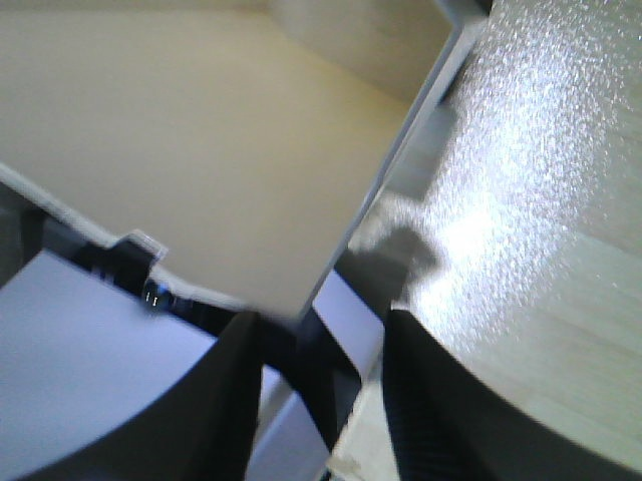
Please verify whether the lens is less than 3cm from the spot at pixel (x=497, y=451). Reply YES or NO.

NO

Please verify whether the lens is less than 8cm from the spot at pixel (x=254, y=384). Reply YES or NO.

NO

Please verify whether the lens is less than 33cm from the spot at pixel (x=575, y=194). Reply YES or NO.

NO

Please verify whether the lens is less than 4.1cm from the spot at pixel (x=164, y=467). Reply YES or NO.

NO

